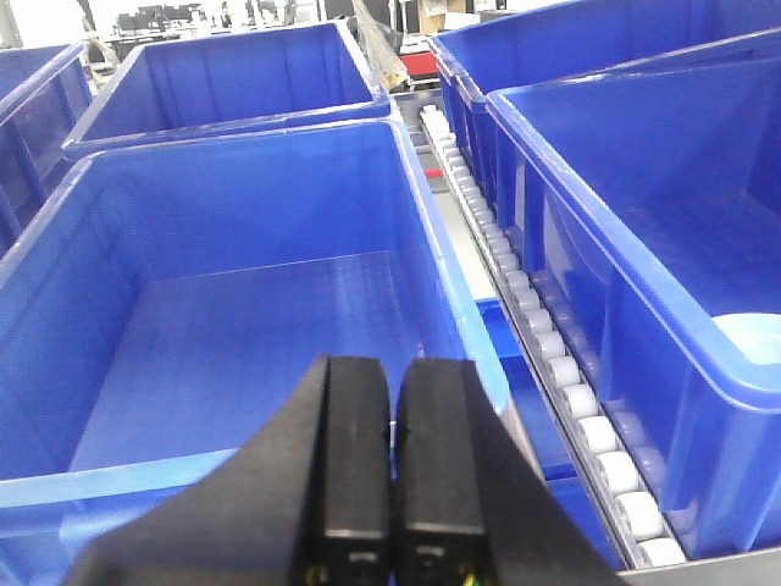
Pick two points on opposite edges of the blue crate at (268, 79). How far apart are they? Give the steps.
Physical span ≈ 34.3 cm
Opposite edges: (93, 104), (368, 66)
Apparent span = √((368 − 93)² + (104 − 66)²) = 278 px
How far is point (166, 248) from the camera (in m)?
0.659
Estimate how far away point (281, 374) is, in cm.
54.7
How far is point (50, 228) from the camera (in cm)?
49.1
